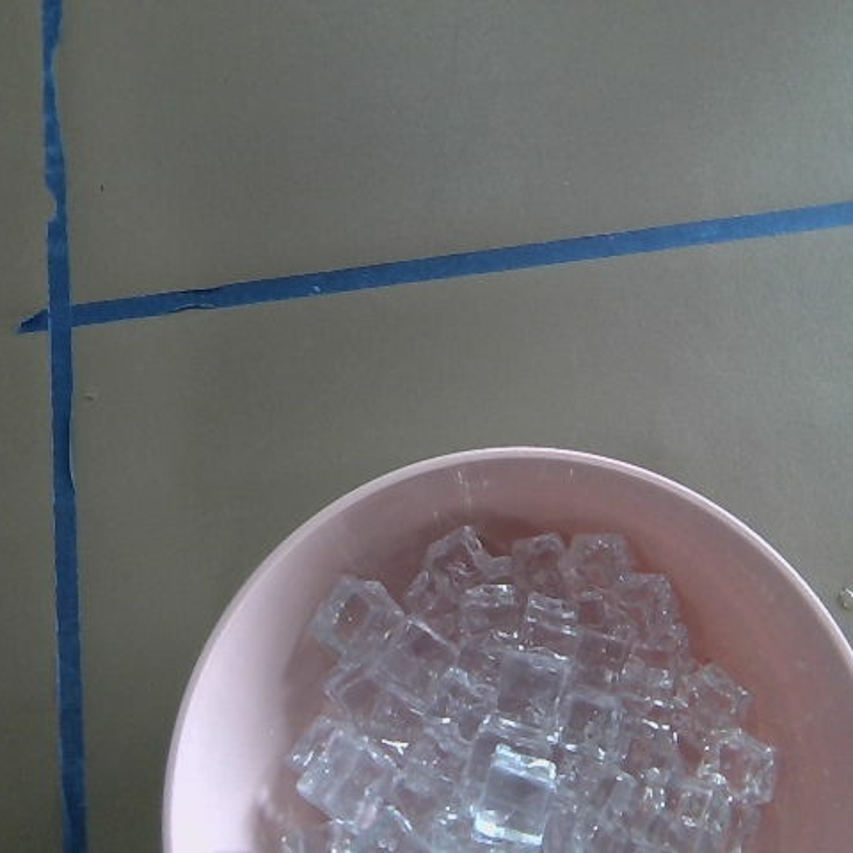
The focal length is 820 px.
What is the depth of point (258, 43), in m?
0.378
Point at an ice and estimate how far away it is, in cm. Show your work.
Location: (358, 613)
Edges: (328, 646), (381, 587)
Apparent size = √((381 − 328)² + (646 − 587)²) = 79 px
True size ≈ 2.8 cm
Distance from the camera = focal length × true size / apparent size = 820 × 2.8 / 79 = 29.1 cm
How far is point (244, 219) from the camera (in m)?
0.364
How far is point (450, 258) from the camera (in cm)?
35.6
